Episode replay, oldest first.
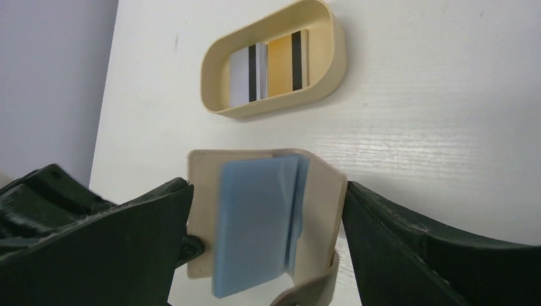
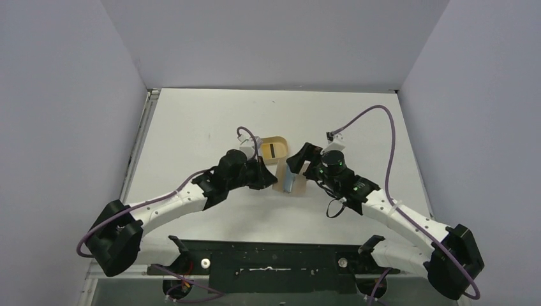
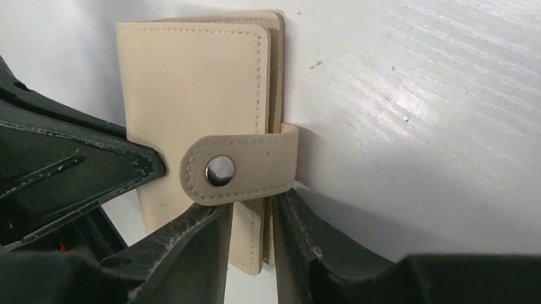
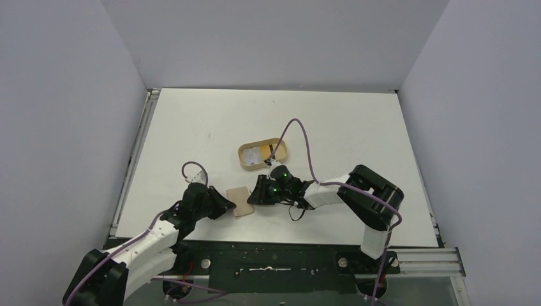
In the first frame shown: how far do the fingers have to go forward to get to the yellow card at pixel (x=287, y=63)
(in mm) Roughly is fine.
About 211 mm.
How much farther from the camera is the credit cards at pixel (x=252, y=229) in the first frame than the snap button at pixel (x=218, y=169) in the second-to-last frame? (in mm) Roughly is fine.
64 mm.
